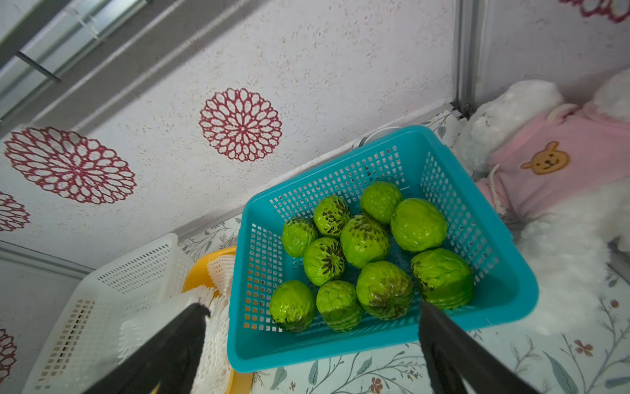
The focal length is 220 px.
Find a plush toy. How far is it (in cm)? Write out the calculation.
Position in the image: (550, 149)
Endpoints: (542, 81), (542, 333)
Span in the image = 333 - 81 = 252 px
Real span: about 28.4 cm
Depth = focal length * real span / span in the image = 220 * 28.4 / 252 = 24.8 cm
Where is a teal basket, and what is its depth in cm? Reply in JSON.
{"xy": [408, 159], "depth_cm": 38.1}
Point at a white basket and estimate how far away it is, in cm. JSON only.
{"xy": [141, 279], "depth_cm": 58.5}
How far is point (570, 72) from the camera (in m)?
0.276
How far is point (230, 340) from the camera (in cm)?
30.0
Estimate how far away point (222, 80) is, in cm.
42.6
